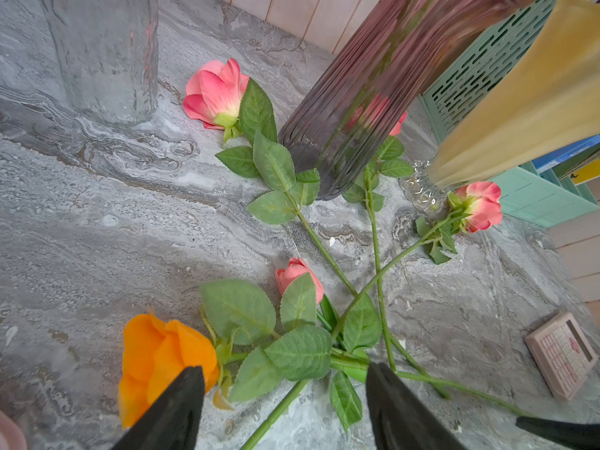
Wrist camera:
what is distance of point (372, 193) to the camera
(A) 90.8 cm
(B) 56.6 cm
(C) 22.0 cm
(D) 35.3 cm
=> D
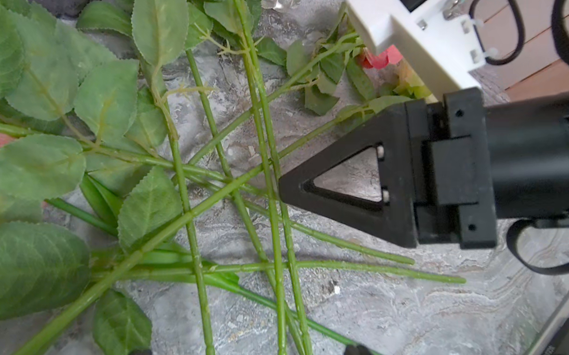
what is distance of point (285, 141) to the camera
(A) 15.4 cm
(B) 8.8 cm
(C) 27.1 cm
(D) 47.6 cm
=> C
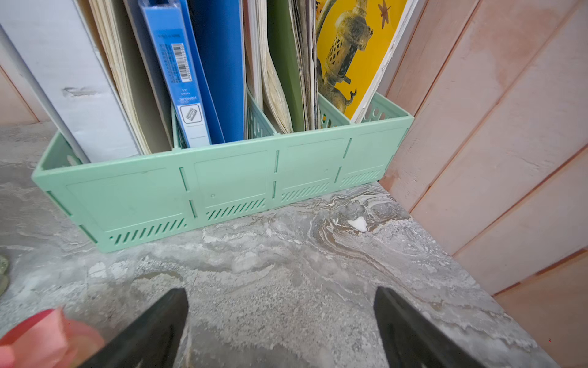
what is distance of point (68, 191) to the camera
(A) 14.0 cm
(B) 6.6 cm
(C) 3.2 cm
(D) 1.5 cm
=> A
